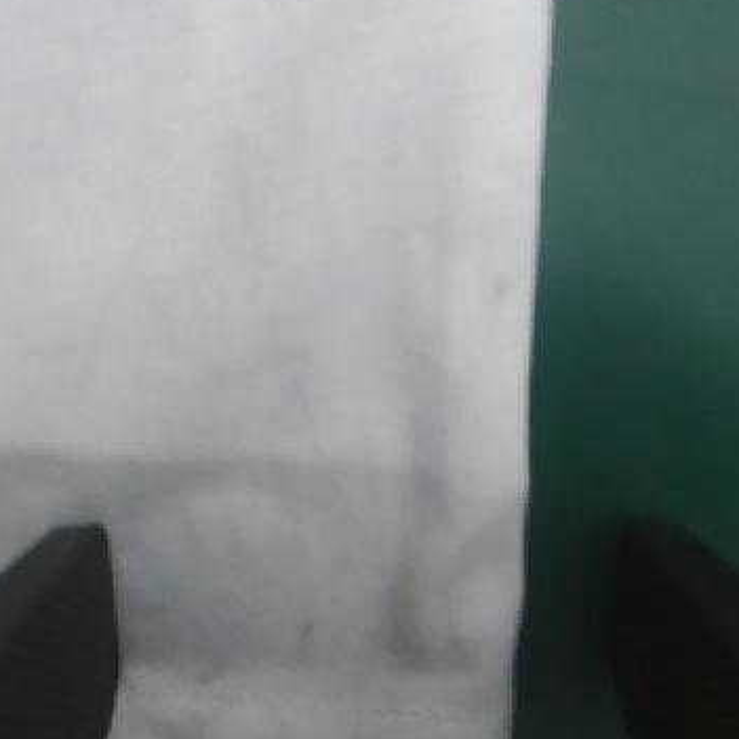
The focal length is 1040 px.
(1) Is the white cloth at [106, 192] leftwards compared to the claw?
Solution: yes
(2) you need to point at the white cloth - up or down in your camera picture?
Solution: up
